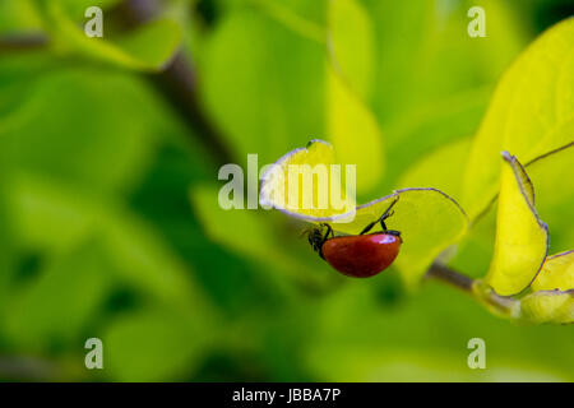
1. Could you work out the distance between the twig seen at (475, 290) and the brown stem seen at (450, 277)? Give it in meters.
It's about 0.003 m.
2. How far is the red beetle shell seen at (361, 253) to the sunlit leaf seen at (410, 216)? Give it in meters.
It comes to 0.006 m.
